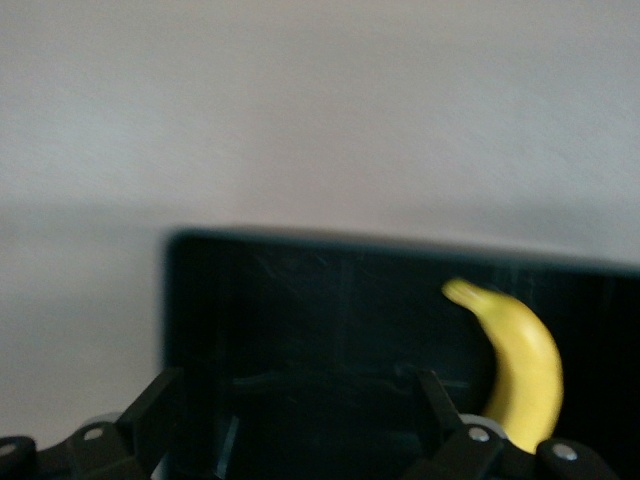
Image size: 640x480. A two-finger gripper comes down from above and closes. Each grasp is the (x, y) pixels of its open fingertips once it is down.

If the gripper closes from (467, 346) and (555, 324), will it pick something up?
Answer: Yes

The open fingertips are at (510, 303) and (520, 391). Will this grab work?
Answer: No

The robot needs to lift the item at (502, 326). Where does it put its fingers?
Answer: [[478, 355], [551, 332]]

